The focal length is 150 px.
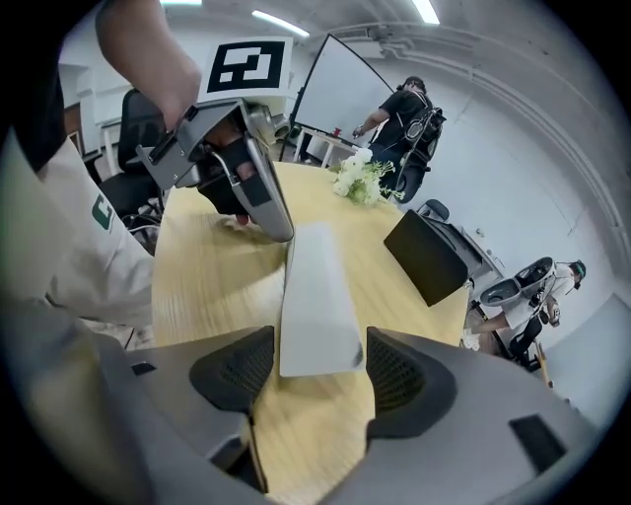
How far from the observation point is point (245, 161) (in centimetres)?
10.1

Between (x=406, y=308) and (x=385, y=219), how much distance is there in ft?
0.85

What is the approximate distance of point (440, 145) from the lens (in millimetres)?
1719

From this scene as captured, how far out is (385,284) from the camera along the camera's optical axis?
20.3 cm

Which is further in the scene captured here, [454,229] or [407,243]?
[454,229]

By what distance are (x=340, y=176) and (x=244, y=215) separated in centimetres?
28.8

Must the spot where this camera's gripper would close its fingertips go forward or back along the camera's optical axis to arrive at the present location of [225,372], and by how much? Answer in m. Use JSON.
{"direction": "back", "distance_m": 0.058}

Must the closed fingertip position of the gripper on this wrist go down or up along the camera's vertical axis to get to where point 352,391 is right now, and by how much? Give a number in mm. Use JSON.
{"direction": "down", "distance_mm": 65}

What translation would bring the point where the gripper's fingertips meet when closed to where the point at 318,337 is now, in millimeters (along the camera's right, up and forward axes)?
(7, -15, 6)

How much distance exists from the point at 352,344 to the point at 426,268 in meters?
0.18

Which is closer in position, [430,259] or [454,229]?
[430,259]

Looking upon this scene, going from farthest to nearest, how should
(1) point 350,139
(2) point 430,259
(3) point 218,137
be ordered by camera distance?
1. (1) point 350,139
2. (2) point 430,259
3. (3) point 218,137

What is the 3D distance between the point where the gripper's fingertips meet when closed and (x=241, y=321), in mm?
60

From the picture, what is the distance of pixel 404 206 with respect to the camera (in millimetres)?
2462

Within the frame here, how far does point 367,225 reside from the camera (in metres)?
0.31

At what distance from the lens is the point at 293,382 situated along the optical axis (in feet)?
0.32

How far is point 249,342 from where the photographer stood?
0.07m

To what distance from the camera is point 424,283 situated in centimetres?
20.9

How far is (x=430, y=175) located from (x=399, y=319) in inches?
114.55

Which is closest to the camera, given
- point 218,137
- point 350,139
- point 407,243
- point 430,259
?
point 218,137

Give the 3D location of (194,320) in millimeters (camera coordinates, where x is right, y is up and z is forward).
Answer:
(-104, -55, 98)

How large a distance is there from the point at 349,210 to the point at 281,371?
0.32 metres

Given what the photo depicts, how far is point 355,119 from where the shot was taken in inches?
54.50

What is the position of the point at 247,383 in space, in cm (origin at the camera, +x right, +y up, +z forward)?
(-3.9, -7.1, 6.3)

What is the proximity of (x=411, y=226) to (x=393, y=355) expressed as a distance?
0.743 ft

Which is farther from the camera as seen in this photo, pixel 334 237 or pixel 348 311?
pixel 334 237

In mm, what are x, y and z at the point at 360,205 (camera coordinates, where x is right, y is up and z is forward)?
(110, 128, 376)
